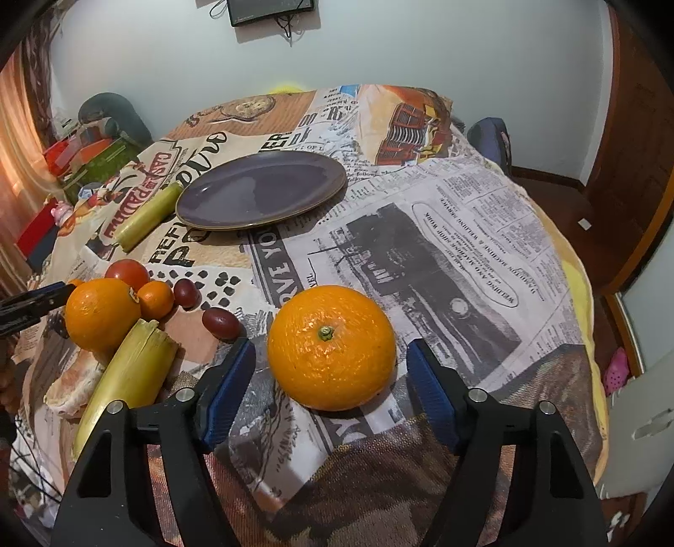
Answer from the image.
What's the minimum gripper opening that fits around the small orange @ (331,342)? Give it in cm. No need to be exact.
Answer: 6
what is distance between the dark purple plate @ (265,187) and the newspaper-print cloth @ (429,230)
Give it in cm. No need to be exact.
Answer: 19
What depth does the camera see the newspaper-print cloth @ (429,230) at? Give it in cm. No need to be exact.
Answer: 21
